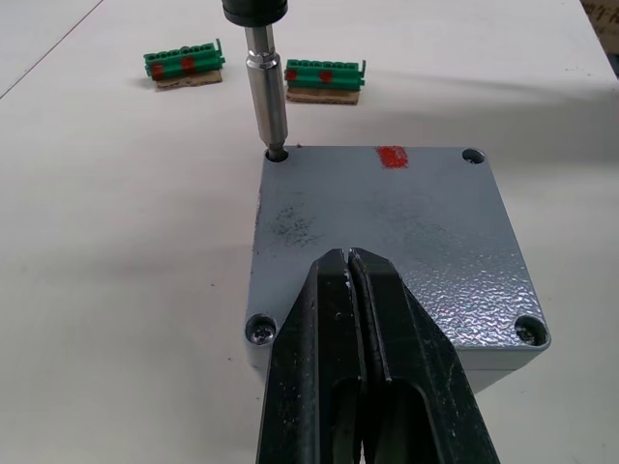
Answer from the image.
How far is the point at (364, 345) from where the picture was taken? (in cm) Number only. 6.8
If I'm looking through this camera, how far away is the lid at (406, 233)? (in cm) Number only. 11.1
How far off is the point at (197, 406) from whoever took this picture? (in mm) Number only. 134
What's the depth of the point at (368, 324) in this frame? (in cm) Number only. 7.0
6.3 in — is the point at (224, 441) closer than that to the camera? yep
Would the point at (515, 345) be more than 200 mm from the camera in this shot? nope
